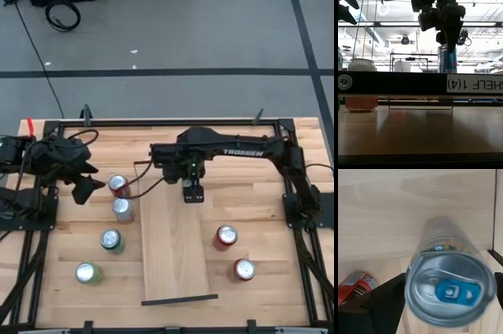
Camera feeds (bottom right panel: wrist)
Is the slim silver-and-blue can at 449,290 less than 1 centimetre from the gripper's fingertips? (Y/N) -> N
